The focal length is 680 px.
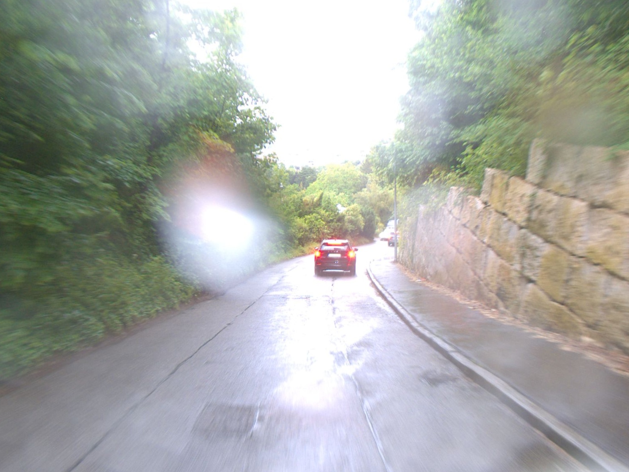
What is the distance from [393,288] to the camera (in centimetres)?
1845

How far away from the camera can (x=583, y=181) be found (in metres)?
9.42

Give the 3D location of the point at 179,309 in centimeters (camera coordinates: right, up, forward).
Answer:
(-289, -148, 1452)

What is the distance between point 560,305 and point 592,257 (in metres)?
0.99

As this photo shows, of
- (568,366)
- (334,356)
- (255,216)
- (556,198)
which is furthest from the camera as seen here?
(255,216)

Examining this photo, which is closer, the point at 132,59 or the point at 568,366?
the point at 568,366

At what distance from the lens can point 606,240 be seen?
8.47 metres

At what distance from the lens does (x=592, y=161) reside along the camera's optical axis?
9.05 meters

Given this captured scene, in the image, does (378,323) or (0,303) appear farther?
(378,323)

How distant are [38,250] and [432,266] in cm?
1527

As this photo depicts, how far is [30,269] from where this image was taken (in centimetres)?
766

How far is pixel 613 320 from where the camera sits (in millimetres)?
8143

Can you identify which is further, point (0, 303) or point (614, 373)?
point (0, 303)

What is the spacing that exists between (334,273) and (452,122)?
745 cm

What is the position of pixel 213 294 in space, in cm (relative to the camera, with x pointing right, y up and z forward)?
(-283, -156, 1908)

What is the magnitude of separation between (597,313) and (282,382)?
4089 millimetres

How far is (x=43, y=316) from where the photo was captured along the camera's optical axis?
8.02 metres

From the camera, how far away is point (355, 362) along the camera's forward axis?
28.8 feet

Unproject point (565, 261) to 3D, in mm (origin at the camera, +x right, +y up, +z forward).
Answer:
(3600, -345, 9749)

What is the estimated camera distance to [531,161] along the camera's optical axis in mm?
12333

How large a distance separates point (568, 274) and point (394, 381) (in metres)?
3.44

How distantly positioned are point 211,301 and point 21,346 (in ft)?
30.1

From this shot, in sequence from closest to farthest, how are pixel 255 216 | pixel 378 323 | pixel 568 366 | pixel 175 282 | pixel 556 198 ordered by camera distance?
pixel 568 366 < pixel 556 198 < pixel 378 323 < pixel 175 282 < pixel 255 216
